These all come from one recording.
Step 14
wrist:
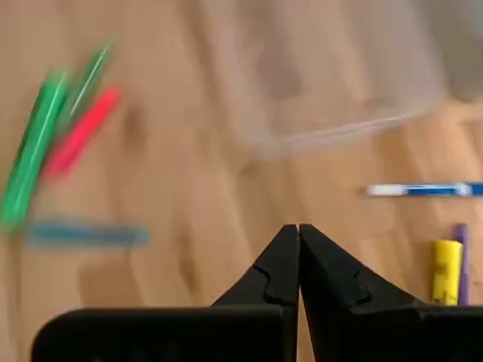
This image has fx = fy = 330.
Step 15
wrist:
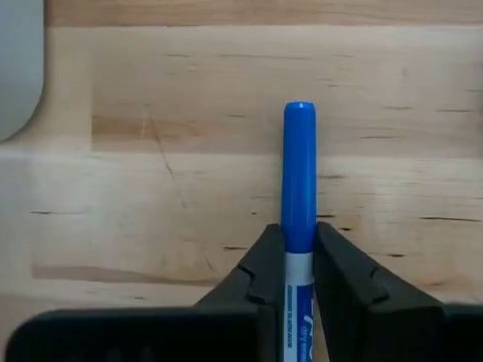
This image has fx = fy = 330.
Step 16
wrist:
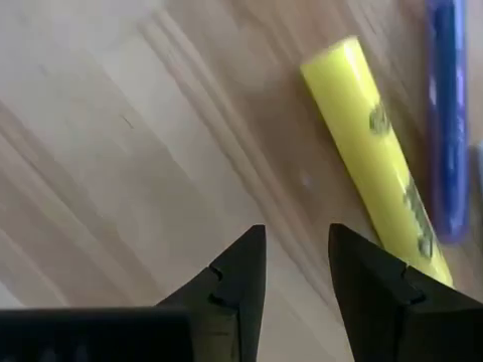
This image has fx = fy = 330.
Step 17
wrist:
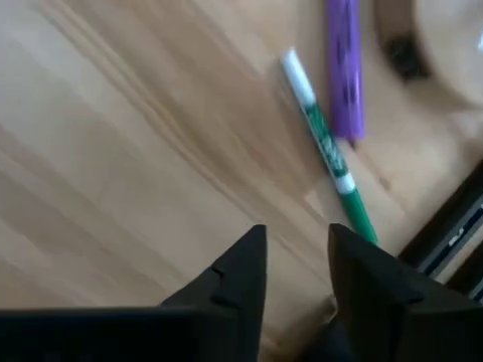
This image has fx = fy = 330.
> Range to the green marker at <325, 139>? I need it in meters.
0.195 meters
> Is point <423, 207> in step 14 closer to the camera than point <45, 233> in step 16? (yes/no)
no
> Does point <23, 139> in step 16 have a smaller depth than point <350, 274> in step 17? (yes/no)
no
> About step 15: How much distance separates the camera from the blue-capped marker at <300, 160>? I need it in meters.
0.088 meters
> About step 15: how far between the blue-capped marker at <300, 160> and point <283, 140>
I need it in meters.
0.008 meters
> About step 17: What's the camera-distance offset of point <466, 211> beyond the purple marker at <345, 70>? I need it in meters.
0.044 meters
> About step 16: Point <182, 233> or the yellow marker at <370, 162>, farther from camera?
point <182, 233>
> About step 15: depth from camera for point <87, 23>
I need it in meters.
0.104 meters
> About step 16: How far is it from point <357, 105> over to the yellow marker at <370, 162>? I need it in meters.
0.019 meters
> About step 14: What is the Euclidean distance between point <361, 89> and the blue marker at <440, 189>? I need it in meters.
0.113 meters
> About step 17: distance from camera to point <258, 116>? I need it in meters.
0.190 meters
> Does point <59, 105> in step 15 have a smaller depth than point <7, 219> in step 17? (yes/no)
yes
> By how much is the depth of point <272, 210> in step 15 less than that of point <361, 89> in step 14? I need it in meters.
0.192 meters
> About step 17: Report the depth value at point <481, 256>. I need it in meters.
0.240 meters
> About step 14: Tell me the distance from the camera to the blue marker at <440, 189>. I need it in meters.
0.268 meters
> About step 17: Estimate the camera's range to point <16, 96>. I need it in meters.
0.162 meters
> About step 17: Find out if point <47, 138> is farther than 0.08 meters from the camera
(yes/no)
yes
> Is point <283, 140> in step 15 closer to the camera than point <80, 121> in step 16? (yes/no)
yes
